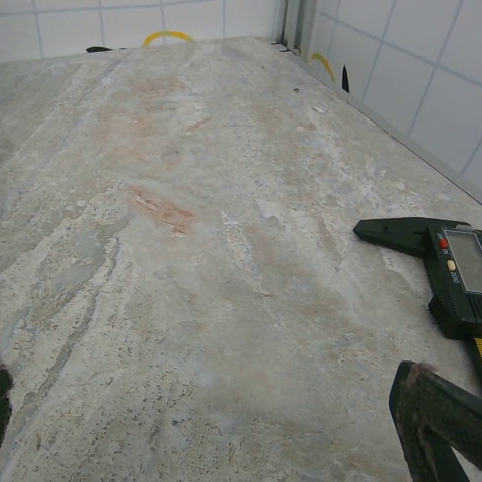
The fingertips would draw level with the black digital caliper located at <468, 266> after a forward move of 3in.
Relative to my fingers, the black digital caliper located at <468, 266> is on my right.
